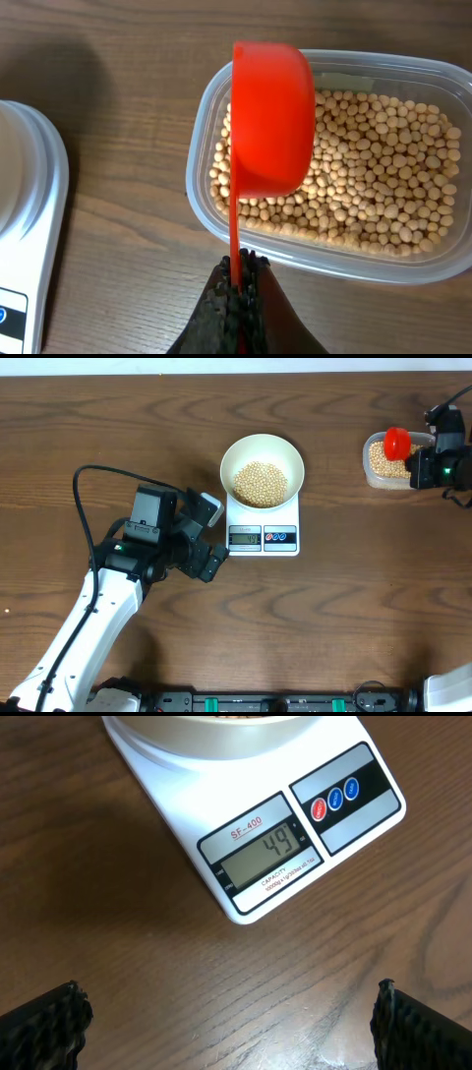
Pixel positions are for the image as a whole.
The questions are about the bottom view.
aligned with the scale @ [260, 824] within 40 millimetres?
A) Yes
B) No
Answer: A
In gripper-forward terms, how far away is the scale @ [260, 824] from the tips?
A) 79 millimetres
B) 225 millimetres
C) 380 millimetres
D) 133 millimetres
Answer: D
